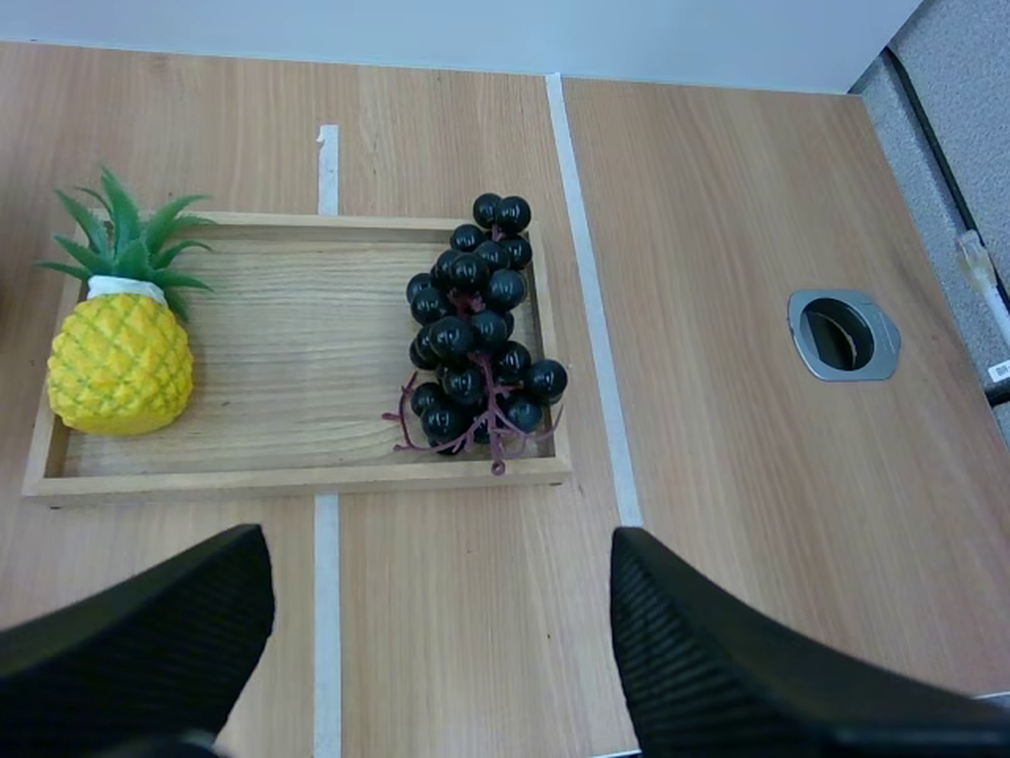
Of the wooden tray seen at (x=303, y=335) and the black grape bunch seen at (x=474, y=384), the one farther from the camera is the wooden tray.
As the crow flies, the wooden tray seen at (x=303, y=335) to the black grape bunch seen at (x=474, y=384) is 11.2 cm.
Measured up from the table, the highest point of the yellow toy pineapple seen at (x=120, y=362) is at 6.7 cm.
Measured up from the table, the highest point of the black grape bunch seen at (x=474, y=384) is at 7.4 cm.
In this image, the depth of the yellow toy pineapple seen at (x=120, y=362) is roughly 26.7 cm.
